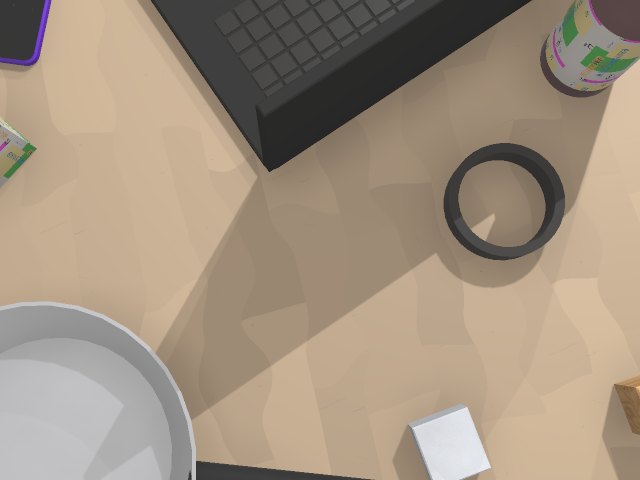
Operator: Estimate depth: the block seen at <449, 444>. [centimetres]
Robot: 49.5 cm
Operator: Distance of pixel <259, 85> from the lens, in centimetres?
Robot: 55.2 cm
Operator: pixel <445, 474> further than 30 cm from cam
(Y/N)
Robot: Y
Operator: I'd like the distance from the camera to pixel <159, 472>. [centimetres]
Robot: 51.7 cm
